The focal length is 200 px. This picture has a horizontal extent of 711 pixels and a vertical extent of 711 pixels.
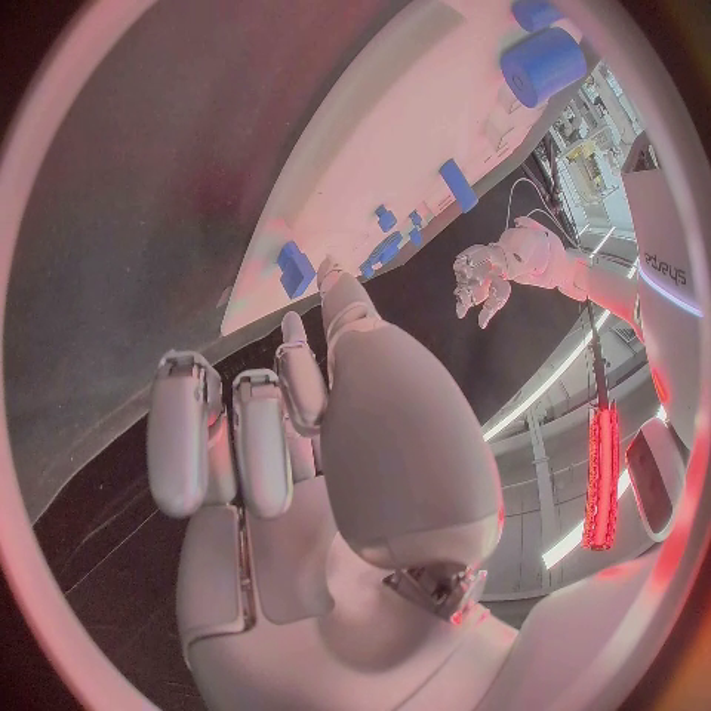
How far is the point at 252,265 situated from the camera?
0.377 feet

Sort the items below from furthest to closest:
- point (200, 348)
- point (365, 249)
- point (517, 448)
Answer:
point (517, 448)
point (365, 249)
point (200, 348)

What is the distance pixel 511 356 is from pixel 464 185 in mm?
1279

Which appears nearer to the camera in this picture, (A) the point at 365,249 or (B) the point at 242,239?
(B) the point at 242,239

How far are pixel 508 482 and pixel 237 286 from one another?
3109 millimetres

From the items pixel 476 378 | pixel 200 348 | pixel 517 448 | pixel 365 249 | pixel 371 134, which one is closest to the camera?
pixel 371 134

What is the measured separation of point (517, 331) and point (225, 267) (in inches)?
54.73

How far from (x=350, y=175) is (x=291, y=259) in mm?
57

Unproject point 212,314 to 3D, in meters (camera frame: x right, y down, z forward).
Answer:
(-0.104, -0.025, 0.130)

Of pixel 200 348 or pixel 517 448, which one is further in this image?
pixel 517 448

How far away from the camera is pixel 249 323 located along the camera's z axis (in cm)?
19.4

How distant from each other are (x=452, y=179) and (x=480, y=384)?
1241mm

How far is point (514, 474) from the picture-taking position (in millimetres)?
1879

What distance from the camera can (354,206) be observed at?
0.356 ft

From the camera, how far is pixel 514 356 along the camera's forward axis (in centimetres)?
99.6

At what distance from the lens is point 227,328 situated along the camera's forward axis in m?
0.15

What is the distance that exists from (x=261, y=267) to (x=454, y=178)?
6.31 inches

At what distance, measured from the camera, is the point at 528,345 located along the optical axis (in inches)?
37.82

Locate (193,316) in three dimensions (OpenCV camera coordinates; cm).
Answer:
(-10.7, -2.1, 11.1)

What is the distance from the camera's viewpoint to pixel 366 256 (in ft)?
0.95

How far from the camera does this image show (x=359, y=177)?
3.36 inches

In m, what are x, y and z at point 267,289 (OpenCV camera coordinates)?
(-0.068, -0.044, 0.155)

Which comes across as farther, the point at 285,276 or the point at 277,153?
the point at 285,276
